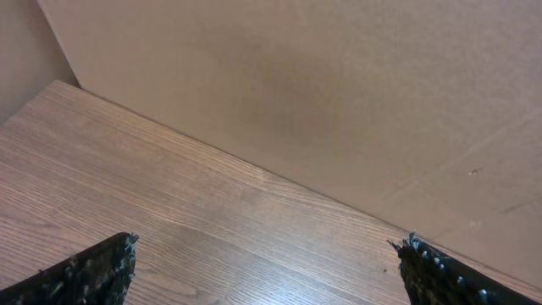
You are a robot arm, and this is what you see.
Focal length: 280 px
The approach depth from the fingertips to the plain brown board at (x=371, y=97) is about 27.8 cm.
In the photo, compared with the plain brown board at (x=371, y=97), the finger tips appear lower.
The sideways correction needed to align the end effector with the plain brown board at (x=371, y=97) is 12.7 cm to the right.
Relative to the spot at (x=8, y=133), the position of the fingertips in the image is lower.
